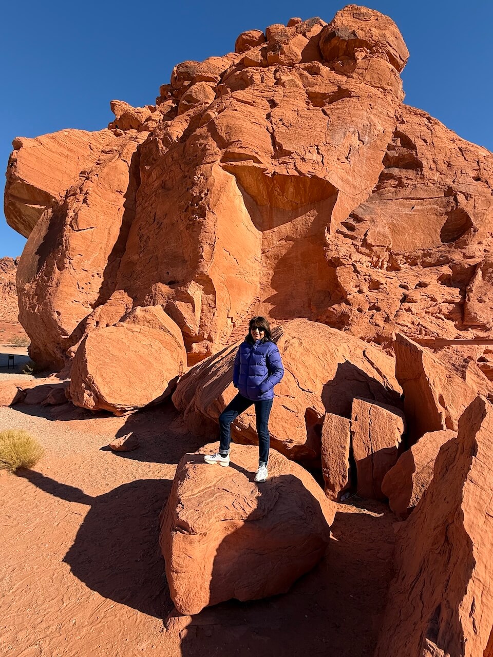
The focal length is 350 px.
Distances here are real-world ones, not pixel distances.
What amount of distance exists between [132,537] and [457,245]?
34.4 feet

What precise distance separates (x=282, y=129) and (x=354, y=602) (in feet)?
39.0

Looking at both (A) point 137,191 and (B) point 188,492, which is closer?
(B) point 188,492

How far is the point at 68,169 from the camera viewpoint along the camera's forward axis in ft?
50.1

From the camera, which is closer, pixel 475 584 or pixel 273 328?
pixel 475 584

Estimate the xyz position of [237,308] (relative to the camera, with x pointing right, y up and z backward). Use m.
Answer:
(-0.28, 0.64, -10.95)

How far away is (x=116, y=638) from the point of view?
283 centimetres

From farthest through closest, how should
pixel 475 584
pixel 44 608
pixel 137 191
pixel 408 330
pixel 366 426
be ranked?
pixel 137 191 > pixel 408 330 > pixel 366 426 > pixel 44 608 > pixel 475 584

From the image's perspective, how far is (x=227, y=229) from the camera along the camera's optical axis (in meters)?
10.7

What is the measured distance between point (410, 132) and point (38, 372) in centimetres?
1619

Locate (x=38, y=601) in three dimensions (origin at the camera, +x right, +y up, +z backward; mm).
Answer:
(-1906, -2509, -3201)

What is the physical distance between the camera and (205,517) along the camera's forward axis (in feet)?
9.93

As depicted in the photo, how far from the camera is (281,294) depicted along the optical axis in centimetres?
1103

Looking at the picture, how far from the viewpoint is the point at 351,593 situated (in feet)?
10.7

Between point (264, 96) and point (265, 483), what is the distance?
1238 cm

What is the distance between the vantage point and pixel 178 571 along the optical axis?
2951mm

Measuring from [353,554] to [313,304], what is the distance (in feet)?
24.5

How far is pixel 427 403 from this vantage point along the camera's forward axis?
5113 millimetres

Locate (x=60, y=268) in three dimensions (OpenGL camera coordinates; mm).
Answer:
(-6723, 2161, -12602)

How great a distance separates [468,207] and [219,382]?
357 inches

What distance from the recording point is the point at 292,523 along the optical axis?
132 inches

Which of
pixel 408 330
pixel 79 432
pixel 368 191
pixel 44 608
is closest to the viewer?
pixel 44 608

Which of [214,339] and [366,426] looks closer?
[366,426]
